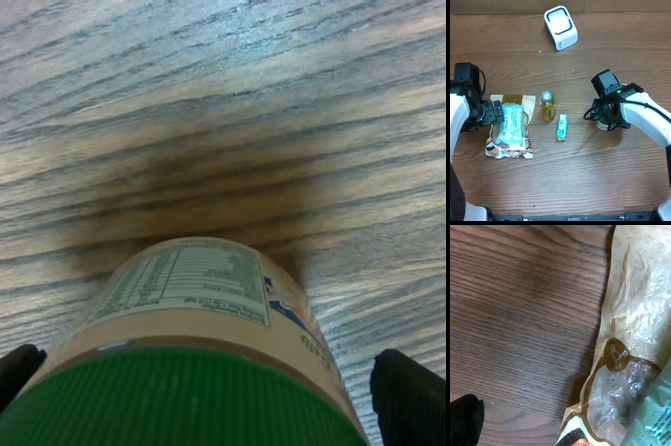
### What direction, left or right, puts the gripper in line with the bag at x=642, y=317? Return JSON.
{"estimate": "right"}

